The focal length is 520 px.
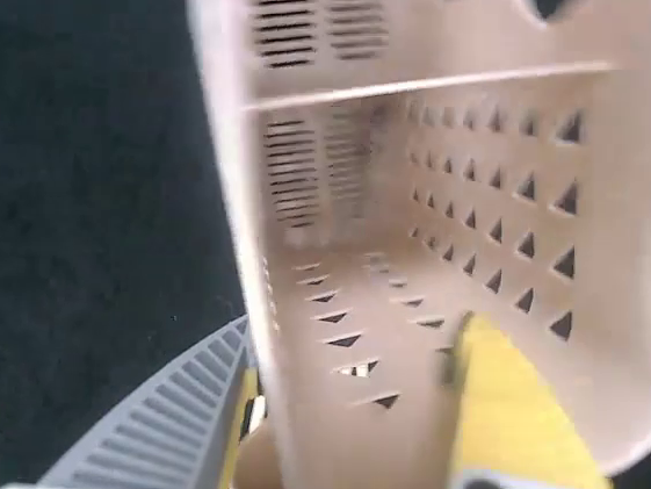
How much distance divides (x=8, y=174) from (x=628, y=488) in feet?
1.11

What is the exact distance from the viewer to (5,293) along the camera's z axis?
8.65 inches

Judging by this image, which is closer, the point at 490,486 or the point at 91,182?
the point at 490,486

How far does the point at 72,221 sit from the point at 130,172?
0.03 meters

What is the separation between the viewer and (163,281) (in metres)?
0.23

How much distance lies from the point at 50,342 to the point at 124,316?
0.03 meters

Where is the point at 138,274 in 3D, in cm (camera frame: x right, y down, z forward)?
(-8.0, 1.3, 22.4)

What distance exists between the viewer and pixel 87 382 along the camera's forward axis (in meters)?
0.23

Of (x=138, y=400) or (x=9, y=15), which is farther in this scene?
(x=9, y=15)

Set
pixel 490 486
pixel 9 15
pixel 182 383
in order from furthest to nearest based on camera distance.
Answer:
pixel 9 15
pixel 182 383
pixel 490 486

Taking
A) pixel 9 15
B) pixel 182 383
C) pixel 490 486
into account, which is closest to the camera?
pixel 490 486

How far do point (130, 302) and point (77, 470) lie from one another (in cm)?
15.3

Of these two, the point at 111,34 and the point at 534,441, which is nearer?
the point at 534,441

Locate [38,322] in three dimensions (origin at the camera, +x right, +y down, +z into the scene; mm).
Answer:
(-121, 33, 224)

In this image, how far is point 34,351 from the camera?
0.741 feet

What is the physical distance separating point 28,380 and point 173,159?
115 millimetres

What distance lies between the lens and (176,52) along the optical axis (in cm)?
20.8

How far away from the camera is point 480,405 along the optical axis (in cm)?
9.7

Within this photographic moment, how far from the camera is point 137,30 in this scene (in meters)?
0.20

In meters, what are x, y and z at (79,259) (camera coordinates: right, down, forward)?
(-0.102, 0.006, 0.220)

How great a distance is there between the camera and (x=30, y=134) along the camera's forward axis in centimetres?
20.8

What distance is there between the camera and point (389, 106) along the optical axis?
209 millimetres
